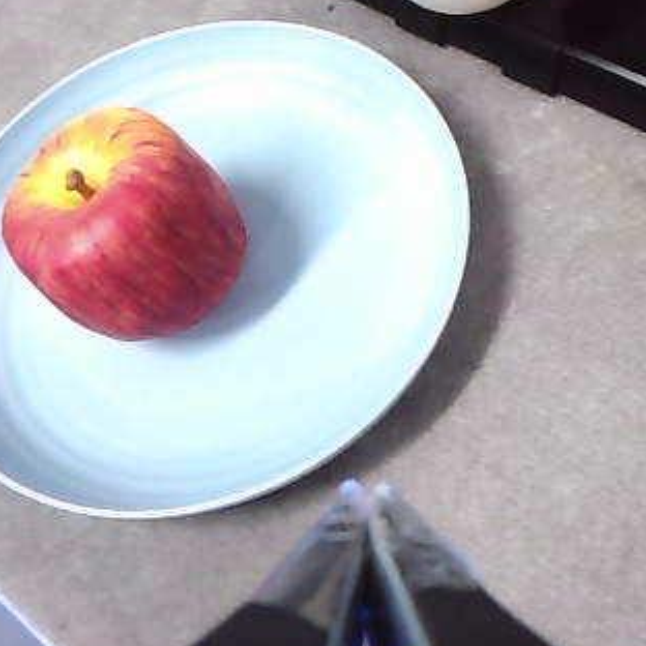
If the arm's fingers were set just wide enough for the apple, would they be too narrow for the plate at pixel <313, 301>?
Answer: Yes.
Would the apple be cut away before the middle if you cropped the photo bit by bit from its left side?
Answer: Yes.
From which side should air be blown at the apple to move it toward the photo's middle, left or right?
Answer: Left.
